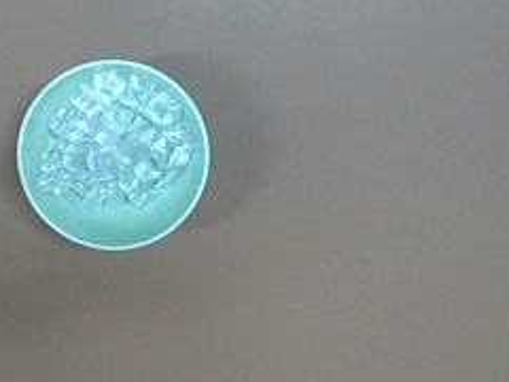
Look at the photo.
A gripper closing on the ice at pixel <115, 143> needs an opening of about 10 centimetres.
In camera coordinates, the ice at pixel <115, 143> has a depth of 59 centimetres.
